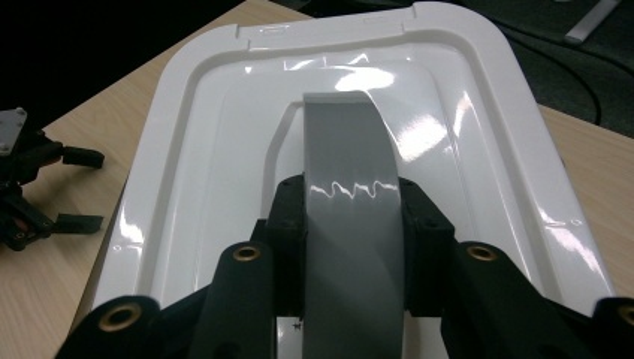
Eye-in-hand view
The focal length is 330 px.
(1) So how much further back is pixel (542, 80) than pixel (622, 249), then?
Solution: Roughly 39.0in.
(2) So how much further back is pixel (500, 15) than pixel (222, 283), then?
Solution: Roughly 57.8in.
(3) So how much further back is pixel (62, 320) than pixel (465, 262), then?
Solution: Roughly 9.4in.
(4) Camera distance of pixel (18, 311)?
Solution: Roughly 12.4in.
